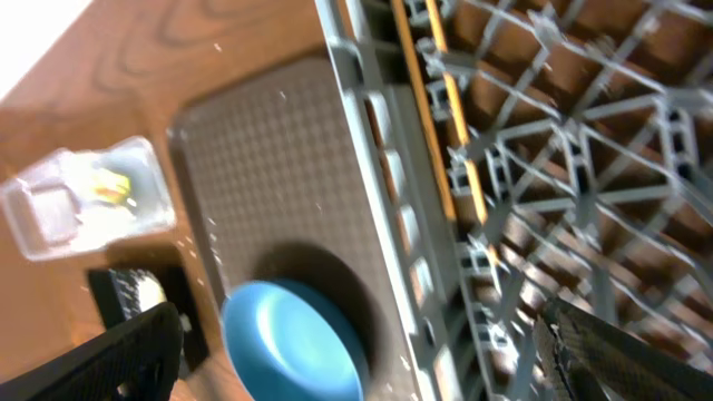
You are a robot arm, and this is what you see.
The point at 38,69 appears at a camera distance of 63.9 cm.
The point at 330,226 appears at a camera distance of 37.6 cm.
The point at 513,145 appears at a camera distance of 26.0 cm.
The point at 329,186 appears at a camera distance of 36.4 cm.
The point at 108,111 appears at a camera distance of 55.2 cm.
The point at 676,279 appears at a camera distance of 23.0 cm.
